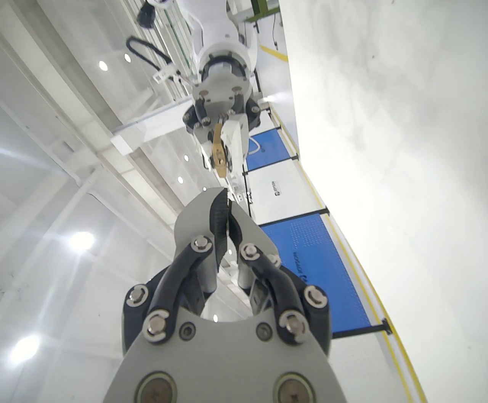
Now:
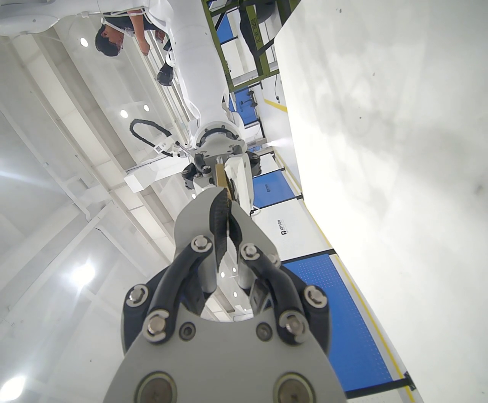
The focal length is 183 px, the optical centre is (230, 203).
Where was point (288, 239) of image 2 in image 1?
[281, 200]
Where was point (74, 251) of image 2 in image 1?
[69, 217]
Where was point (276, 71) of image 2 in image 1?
[276, 9]
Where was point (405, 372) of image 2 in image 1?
[383, 319]
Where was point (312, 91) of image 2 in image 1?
[317, 29]
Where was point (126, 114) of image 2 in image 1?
[105, 67]
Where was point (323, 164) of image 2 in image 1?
[324, 119]
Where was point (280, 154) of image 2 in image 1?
[276, 111]
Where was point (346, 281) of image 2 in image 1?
[335, 239]
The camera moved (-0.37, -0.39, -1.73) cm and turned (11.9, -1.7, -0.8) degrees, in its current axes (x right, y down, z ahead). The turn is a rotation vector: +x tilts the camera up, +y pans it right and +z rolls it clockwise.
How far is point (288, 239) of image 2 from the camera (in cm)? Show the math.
In image 1: (281, 200)
Lens distortion: small
With the camera's turn undone = (281, 200) rotated by (-11.9, 1.7, 0.8) degrees = (288, 239)
Parallax in x = 288 - 288 = 0 px, too small to triangulate
Estimated depth ≈ 292.0 cm
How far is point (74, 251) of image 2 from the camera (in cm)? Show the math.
In image 1: (69, 217)
Lens distortion: too large to triangulate
Estimated depth ≈ 258.3 cm
